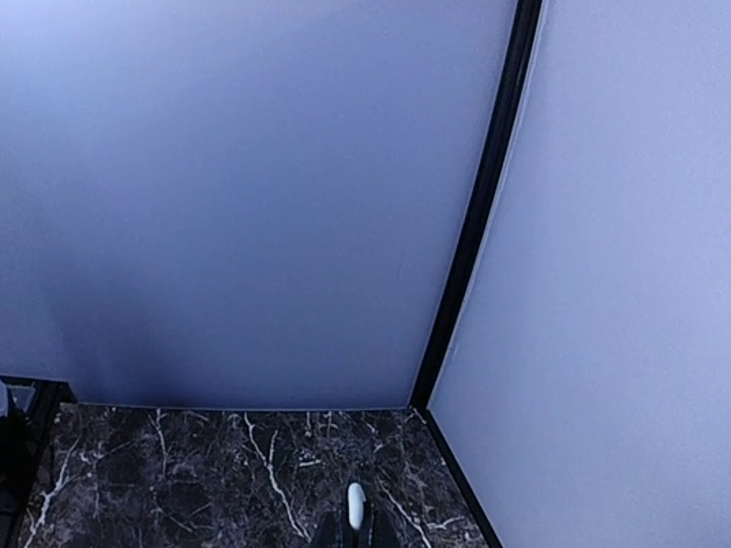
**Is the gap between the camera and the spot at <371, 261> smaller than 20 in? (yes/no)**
No.

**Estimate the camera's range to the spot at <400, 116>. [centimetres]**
Around 71.8 cm.

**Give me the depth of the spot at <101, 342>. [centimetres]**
Maybe 73.9 cm.

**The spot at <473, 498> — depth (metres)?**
0.746 m or so.

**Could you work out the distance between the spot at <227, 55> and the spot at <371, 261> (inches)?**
Roughly 16.5 in.

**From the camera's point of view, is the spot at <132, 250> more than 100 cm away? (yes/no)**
No.

